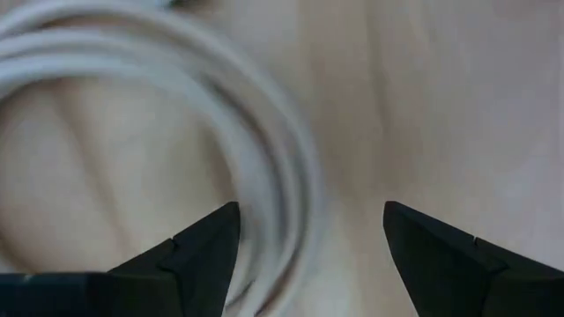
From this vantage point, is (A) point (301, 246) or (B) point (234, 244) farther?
(A) point (301, 246)

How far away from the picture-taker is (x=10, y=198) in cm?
11.3

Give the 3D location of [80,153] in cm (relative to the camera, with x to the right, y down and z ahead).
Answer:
(-7.9, -0.3, 11.0)

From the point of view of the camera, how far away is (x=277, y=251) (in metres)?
0.118

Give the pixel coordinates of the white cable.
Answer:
(264,158)

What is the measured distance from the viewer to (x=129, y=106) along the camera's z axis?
106 mm

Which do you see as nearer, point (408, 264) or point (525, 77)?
point (408, 264)

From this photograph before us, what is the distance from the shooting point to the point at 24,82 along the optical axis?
0.100 metres

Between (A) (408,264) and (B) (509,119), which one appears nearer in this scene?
(A) (408,264)

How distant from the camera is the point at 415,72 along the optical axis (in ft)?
0.353

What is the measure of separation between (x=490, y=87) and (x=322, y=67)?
67mm

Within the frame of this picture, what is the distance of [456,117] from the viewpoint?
0.371ft

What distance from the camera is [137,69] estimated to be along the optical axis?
0.100 metres

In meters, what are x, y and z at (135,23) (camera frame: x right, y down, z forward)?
(-0.051, -0.047, 0.097)

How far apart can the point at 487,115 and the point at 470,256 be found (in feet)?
0.245

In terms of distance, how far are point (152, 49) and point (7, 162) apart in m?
0.073

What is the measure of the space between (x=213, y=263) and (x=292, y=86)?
0.067 meters

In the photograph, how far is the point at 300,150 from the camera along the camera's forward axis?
11.1 centimetres
